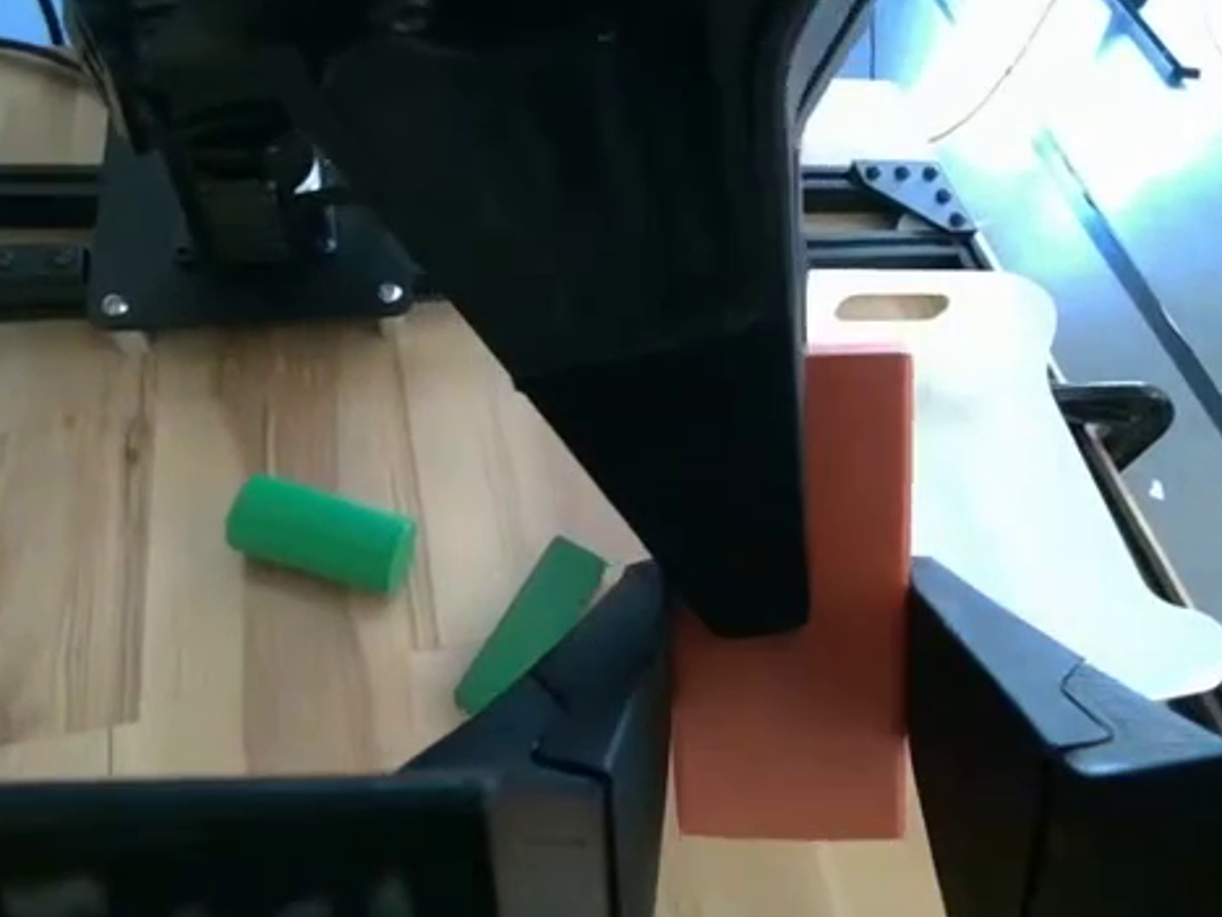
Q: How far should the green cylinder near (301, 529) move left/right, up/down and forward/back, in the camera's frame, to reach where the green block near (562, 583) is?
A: Right 93 millimetres; down 24 millimetres; forward 24 millimetres.
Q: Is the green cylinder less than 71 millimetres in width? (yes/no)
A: Yes.
